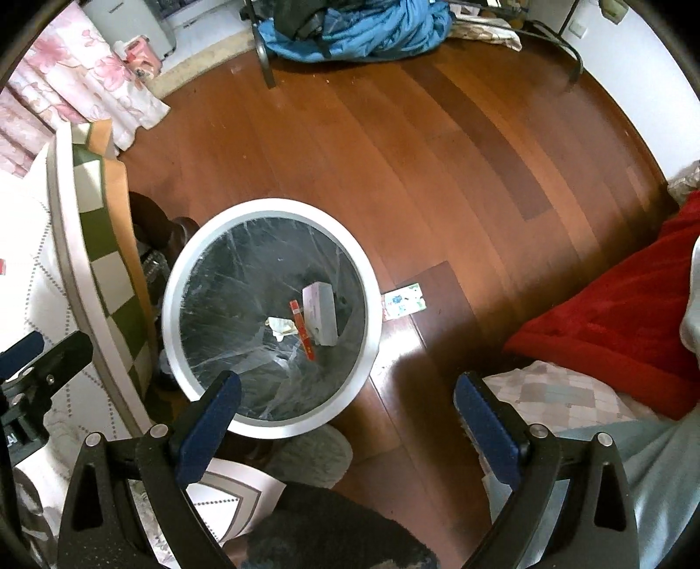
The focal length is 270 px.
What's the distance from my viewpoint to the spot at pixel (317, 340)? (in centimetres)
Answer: 44.6 centimeters
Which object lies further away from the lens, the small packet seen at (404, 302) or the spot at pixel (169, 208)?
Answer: the spot at pixel (169, 208)
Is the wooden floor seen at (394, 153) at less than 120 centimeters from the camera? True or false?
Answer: true
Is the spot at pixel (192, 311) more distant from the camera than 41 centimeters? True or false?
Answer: false
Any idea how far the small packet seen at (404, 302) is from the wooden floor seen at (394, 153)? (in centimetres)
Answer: 34.5 centimeters
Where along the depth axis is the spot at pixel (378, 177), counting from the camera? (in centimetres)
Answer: 54.8 centimeters
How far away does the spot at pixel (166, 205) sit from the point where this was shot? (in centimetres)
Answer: 58.5 centimeters
